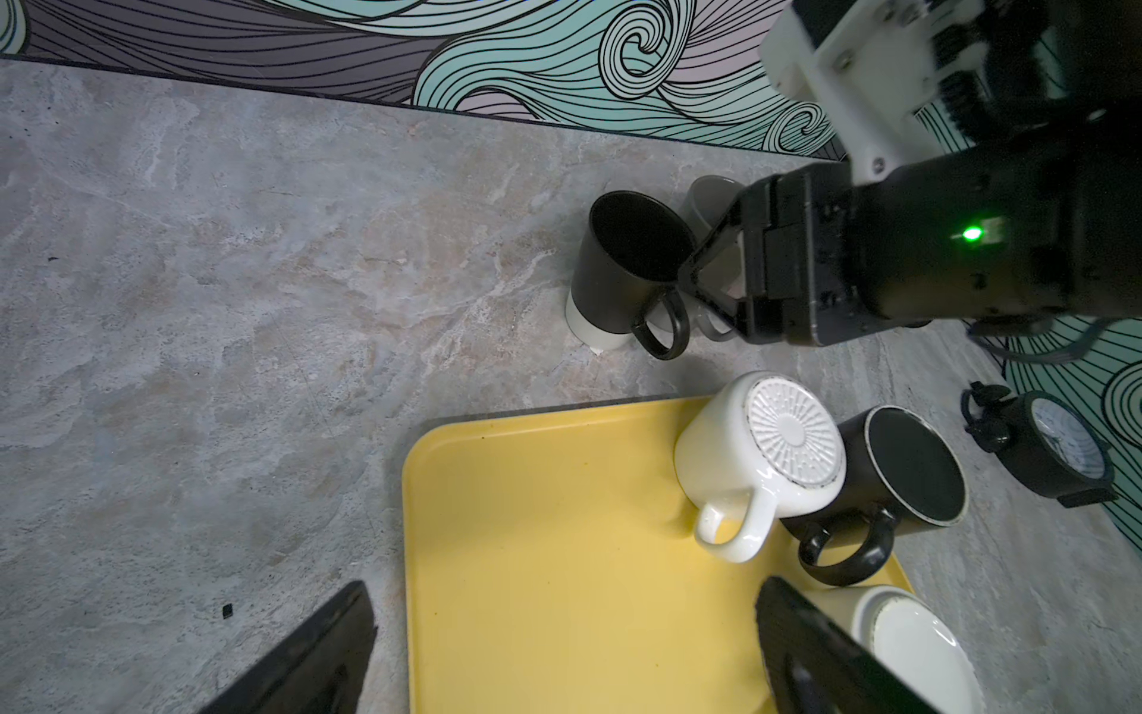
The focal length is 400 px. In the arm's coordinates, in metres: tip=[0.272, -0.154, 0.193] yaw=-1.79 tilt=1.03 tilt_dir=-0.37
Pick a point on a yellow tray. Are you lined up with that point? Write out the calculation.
Yellow tray: at (573, 606)
Where the gripper would land, going straight down: (486, 620)
Offset right in the image ~ 0.055 m
Offset up in the image ~ 0.007 m
Image right, in the arm's axes = (cos(yaw), sin(yaw)) = (cos(-1.79), sin(-1.79)) = (-0.217, -0.976)
Image up, in the arm's axes = (-sin(yaw), cos(yaw)) = (0.976, -0.217)
Move = offset right * image right + offset up * image up = 0.055 * (-0.217, -0.976) + 0.007 * (0.976, -0.217) = (-0.005, -0.055) m
Target = tip + move = (0.272, -0.154) + (-0.005, -0.055) = (0.267, -0.209) m
Length of the move = sqrt((-0.005)**2 + (-0.055)**2) = 0.055 m
Lined up (within 0.02 m)? 0.055 >= 0.02, so no
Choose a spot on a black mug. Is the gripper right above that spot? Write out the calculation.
Black mug: at (636, 249)
Where the gripper would land, going straight down: (486, 620)
Offset right in the image ~ 0.102 m
Offset up in the image ~ 0.260 m
Image right, in the arm's axes = (cos(yaw), sin(yaw)) = (cos(-1.79), sin(-1.79)) = (-0.217, -0.976)
Image up, in the arm's axes = (-sin(yaw), cos(yaw)) = (0.976, -0.217)
Move = offset right * image right + offset up * image up = 0.102 * (-0.217, -0.976) + 0.260 * (0.976, -0.217) = (0.232, -0.156) m
Target = tip + move = (0.272, -0.154) + (0.232, -0.156) = (0.504, -0.310) m
Length of the move = sqrt(0.232**2 + (-0.156)**2) = 0.280 m
Lined up (within 0.02 m)? 0.280 >= 0.02, so no
